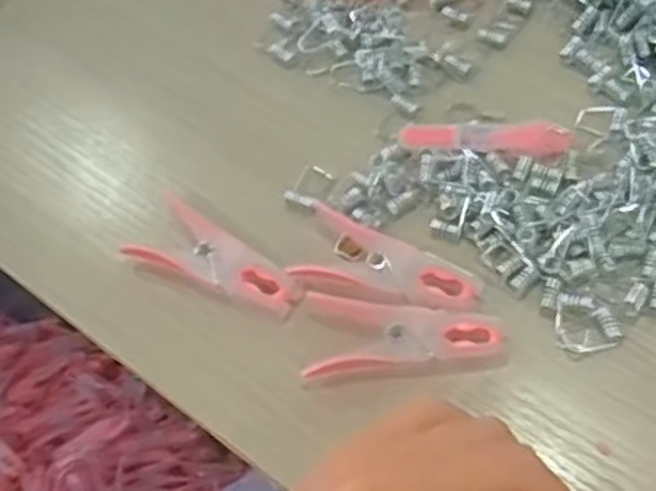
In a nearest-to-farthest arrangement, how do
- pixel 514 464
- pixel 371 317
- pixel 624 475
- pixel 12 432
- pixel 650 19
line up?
pixel 514 464 < pixel 624 475 < pixel 371 317 < pixel 650 19 < pixel 12 432

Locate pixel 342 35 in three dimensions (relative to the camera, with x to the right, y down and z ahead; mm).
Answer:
(8, -104, 409)

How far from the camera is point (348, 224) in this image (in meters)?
0.36

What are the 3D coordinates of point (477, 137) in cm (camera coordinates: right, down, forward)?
(6.7, -4.9, 36.1)

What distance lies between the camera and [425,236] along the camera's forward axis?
352 millimetres

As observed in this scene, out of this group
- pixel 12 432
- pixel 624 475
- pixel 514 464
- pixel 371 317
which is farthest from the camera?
pixel 12 432

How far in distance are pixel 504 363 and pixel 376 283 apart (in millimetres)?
62

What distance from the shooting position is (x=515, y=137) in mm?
361

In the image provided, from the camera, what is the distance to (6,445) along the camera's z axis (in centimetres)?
87.2

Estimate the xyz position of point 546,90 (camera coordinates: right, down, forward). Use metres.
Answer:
(0.104, -0.074, 0.381)

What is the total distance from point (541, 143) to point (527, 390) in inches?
4.58

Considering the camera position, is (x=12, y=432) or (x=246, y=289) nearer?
(x=246, y=289)

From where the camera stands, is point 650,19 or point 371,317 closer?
point 371,317

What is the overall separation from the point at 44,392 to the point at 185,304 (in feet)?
2.06

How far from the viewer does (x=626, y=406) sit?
0.983 feet

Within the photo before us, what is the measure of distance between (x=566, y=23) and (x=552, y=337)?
0.561 ft

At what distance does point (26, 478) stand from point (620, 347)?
0.71 metres

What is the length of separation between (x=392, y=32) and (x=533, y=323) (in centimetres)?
17.0

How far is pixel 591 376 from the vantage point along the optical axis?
307 millimetres

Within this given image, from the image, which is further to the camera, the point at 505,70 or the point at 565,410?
the point at 505,70

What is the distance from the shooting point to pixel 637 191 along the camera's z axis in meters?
0.33

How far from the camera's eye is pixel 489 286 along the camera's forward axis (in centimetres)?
32.9

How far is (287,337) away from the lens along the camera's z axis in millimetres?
335
